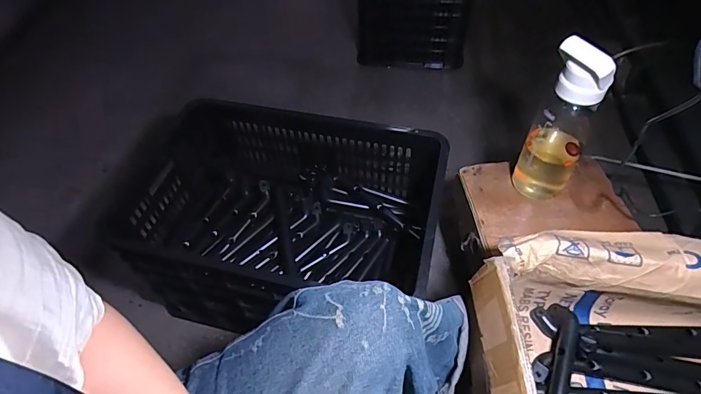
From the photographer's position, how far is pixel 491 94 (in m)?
1.333

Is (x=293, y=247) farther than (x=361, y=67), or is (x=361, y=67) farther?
(x=361, y=67)

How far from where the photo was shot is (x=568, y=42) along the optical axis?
56.6 cm

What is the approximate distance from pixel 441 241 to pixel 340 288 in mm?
601

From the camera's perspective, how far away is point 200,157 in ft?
3.227

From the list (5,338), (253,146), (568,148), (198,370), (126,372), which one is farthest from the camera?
(253,146)

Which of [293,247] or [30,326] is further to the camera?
[293,247]

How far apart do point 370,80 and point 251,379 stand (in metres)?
1.167

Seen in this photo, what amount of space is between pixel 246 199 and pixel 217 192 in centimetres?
7.4

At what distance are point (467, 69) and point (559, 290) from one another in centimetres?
93.5

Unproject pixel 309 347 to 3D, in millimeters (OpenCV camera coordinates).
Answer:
(-38, 141, 389)

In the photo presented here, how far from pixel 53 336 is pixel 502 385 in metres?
0.446

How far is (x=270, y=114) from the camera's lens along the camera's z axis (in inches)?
33.63

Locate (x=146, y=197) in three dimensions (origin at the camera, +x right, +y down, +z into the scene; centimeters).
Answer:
(-39.0, 0.1, 79.7)

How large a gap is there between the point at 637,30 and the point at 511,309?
1.048 metres

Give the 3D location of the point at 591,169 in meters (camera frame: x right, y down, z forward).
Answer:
(0.460, -0.053, 0.794)

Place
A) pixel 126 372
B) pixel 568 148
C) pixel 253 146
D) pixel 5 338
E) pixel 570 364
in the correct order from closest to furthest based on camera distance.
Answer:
pixel 5 338
pixel 126 372
pixel 570 364
pixel 568 148
pixel 253 146

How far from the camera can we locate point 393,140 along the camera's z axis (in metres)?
0.808

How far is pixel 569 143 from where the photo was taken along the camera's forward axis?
0.689 metres

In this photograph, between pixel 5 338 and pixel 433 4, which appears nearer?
pixel 5 338

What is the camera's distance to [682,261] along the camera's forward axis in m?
0.524

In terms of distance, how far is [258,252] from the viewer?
79.1cm

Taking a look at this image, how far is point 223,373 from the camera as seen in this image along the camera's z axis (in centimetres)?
41.5
